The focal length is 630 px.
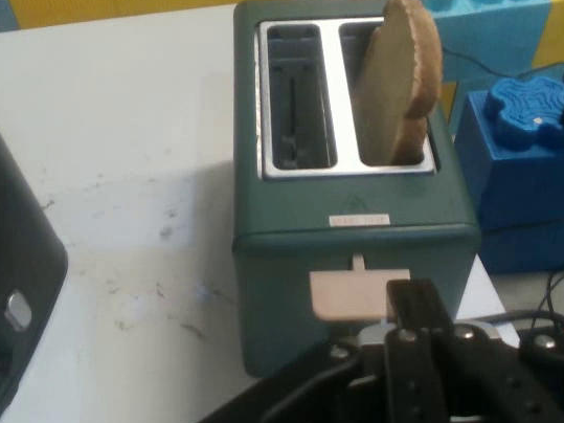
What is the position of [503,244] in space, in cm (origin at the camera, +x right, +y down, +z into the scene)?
(36.9, 5.5, 104.8)

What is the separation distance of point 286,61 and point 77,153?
0.229 meters

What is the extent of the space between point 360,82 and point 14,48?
41.3cm

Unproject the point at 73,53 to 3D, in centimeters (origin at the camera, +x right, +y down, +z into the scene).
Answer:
(-21.3, -16.2, 65.9)

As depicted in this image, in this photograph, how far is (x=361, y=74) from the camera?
426 mm

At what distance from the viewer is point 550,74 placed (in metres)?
1.243

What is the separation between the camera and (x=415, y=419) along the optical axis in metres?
0.105

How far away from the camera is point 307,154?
469 mm

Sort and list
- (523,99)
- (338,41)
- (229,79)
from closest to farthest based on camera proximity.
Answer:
1. (338,41)
2. (229,79)
3. (523,99)

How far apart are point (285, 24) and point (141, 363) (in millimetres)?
249

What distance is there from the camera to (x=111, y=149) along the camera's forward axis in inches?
22.44

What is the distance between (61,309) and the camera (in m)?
0.466

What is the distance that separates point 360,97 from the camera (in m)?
0.423

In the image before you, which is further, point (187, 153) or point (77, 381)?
point (187, 153)

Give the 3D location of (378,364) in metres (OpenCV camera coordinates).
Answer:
(0.021, 0.034, 0.140)

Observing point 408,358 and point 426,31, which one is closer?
point 408,358

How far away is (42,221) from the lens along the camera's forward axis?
0.450 m

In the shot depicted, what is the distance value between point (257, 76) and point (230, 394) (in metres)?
0.207

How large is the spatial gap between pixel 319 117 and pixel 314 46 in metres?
0.053

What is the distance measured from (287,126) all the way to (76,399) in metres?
0.240

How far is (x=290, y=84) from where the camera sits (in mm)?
456

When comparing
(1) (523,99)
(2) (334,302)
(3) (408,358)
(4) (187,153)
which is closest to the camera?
(3) (408,358)

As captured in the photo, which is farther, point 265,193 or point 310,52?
point 310,52
